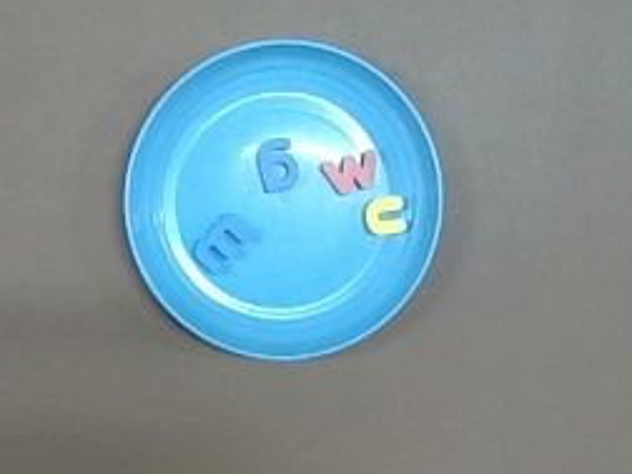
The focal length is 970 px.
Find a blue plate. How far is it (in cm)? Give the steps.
Position in the image: (284, 176)
Edges: (284, 41), (284, 359)
Size in the image = 359 - 41 = 318 px
Physical size ~ 19.8 cm
Depth = focal length * physical size / size in the image = 970 * 19.8 / 318 = 60.4 cm
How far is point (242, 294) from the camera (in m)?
0.63
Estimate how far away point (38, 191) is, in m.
0.63
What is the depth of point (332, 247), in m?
0.62
